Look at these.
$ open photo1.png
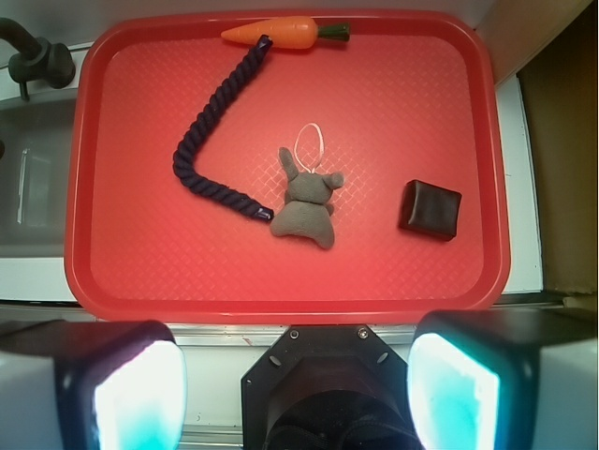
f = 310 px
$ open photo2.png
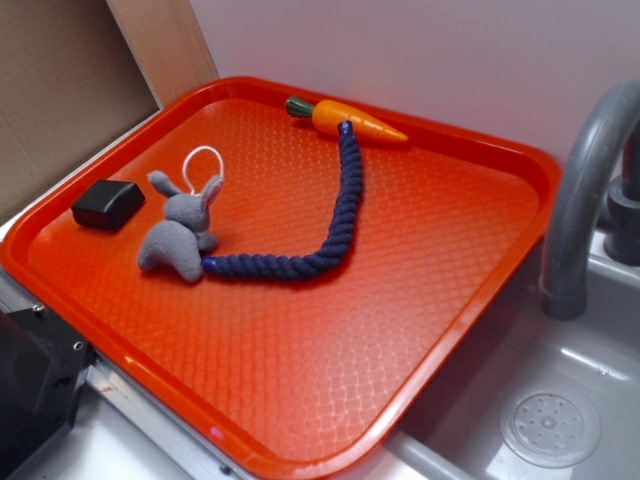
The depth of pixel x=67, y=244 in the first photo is 282 mm.
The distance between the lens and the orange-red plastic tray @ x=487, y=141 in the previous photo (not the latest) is 293 mm.
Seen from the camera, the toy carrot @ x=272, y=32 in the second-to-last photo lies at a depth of 298 mm.
